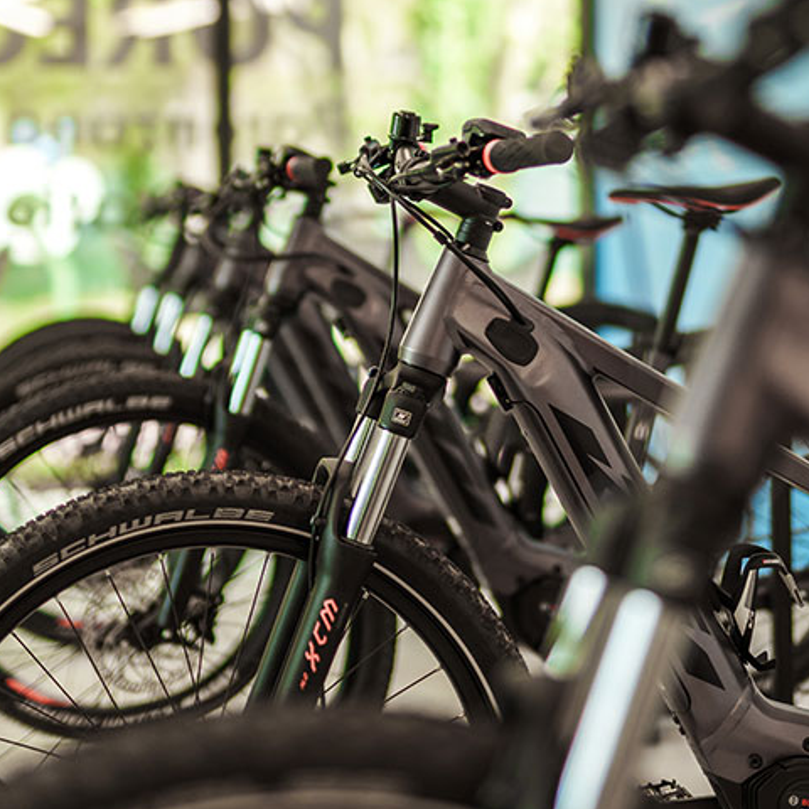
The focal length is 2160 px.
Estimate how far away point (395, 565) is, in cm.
222.1
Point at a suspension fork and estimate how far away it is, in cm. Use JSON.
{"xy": [344, 538], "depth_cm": 218.5}
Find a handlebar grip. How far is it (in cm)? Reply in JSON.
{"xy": [526, 152], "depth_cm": 221.6}
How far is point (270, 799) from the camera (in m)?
1.490
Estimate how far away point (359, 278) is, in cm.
296.2
